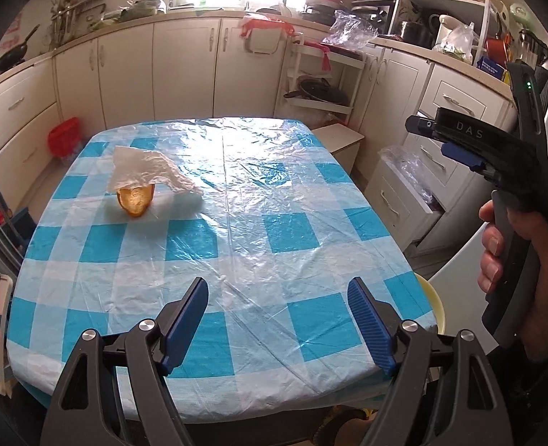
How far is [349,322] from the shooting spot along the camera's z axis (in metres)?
0.178

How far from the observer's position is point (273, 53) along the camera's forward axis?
0.940 m

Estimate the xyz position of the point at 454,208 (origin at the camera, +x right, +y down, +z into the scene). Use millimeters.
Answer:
(597, -49, 553)

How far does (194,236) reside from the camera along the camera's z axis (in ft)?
0.739

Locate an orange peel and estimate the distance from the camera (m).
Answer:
[135, 201], 0.239 m

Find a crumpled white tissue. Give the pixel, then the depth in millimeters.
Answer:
(145, 168), 231 millimeters

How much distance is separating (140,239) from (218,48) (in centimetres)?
115.5

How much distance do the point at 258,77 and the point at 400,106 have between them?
0.767m

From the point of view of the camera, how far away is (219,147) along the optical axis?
1.170 feet

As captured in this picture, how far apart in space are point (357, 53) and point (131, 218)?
3.864 feet

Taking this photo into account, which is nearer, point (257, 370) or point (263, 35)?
point (257, 370)

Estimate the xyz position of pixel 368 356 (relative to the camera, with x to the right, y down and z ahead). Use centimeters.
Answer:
(8.1, 11.5, 15.4)

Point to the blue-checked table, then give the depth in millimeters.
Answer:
(285, 237), 243 millimeters

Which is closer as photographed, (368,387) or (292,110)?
(368,387)

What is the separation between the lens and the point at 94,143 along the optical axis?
1.044 ft

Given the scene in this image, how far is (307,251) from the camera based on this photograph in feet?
0.760

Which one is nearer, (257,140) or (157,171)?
(157,171)

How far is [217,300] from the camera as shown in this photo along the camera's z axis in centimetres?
18.0

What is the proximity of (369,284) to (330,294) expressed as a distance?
1.88 inches

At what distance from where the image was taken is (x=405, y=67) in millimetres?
617
